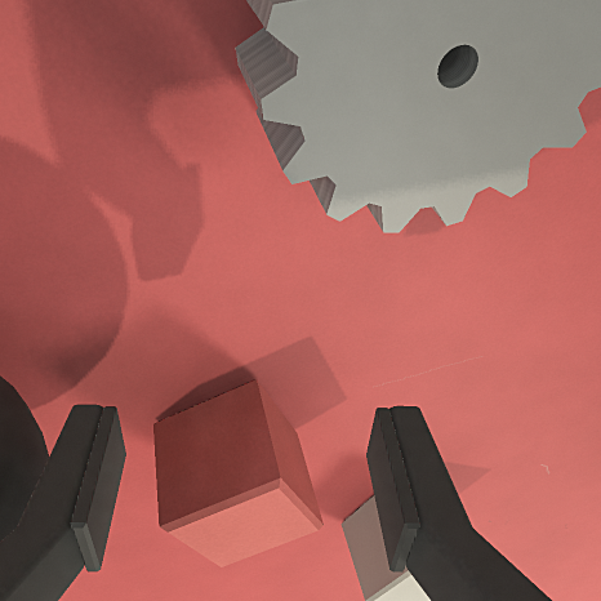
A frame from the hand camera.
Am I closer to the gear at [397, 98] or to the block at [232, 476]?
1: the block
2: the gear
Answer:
1
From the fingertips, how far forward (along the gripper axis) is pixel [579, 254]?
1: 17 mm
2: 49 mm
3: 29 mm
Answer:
2
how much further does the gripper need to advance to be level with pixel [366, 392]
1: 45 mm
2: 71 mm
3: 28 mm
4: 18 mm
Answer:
1
